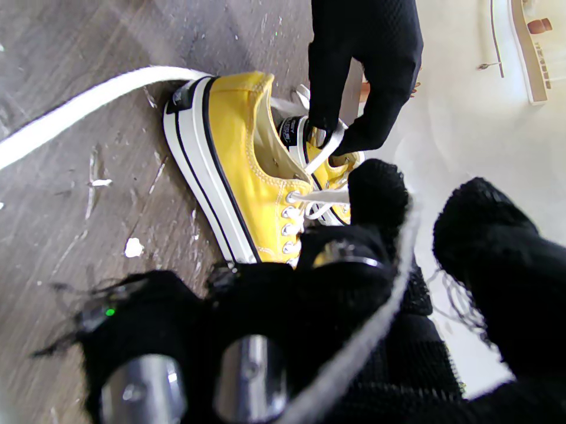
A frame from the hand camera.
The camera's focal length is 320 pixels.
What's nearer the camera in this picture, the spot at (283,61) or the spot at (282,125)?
The spot at (282,125) is nearer the lens.

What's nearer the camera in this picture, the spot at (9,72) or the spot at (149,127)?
The spot at (9,72) is nearer the lens.

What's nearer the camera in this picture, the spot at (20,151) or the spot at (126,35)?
The spot at (20,151) is nearer the lens.

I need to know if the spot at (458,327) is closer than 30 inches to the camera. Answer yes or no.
yes

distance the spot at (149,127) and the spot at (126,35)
Around 1.9 inches, point to point.

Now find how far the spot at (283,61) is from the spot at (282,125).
Approximately 4.8 inches.

